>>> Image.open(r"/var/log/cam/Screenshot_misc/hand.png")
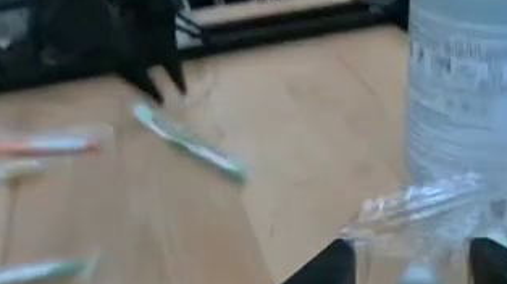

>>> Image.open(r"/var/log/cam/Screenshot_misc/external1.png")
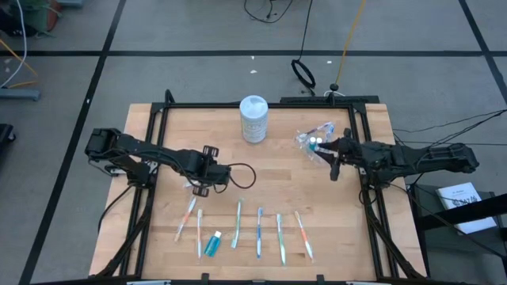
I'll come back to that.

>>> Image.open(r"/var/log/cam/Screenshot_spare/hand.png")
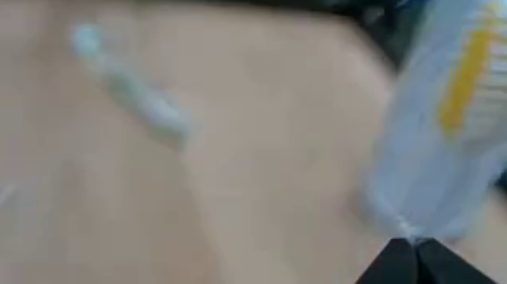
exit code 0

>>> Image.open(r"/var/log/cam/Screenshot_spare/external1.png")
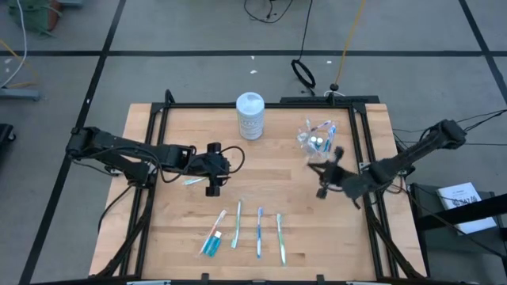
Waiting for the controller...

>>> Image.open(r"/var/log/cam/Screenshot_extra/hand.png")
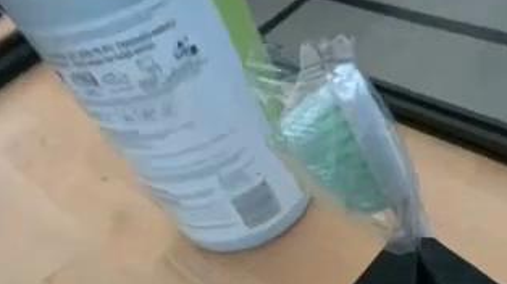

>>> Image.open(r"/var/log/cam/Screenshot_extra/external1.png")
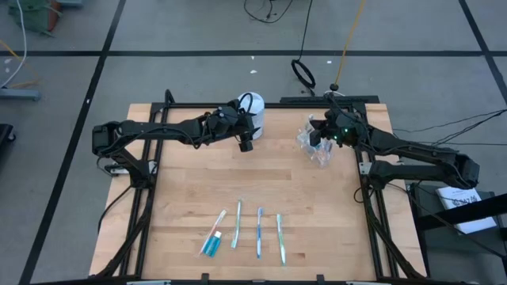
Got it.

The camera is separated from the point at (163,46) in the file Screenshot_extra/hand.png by 0.21 metres.
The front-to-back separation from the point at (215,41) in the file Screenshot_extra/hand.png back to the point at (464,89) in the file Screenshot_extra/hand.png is 1.14 metres.
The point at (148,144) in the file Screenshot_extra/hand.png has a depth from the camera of 0.23 metres.
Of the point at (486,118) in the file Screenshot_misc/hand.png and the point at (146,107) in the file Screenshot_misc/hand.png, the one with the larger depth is the point at (146,107) in the file Screenshot_misc/hand.png.
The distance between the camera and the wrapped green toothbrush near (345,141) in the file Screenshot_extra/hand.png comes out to 0.10 metres.
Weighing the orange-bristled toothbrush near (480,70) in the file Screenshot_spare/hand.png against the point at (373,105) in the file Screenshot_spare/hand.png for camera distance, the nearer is the orange-bristled toothbrush near (480,70) in the file Screenshot_spare/hand.png.
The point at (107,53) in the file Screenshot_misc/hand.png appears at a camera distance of 0.46 metres.
